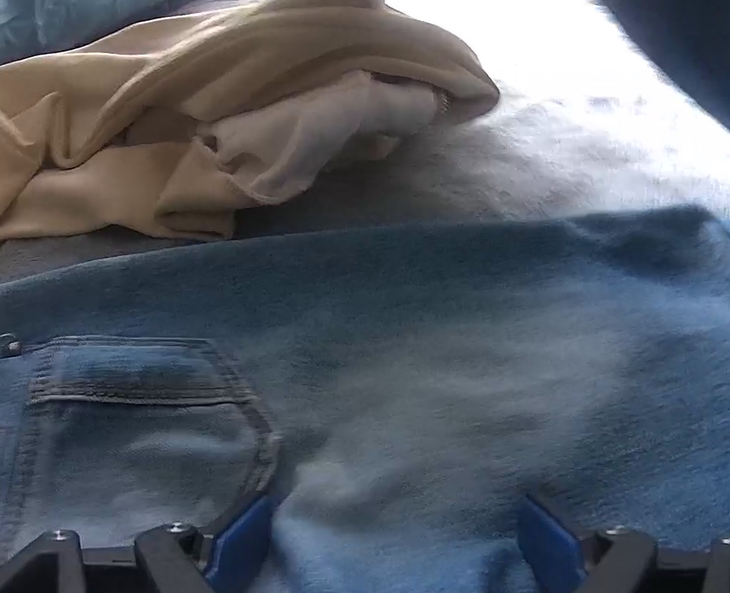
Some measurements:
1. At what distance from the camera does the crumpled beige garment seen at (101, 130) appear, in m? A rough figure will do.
It's about 0.31 m away.
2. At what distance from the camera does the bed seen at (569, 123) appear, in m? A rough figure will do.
It's about 0.38 m away.
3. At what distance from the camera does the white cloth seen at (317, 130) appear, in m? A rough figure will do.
It's about 0.25 m away.
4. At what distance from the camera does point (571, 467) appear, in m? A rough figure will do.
It's about 0.14 m away.
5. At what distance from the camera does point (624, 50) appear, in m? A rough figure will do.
It's about 0.57 m away.
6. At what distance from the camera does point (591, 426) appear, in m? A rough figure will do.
It's about 0.15 m away.
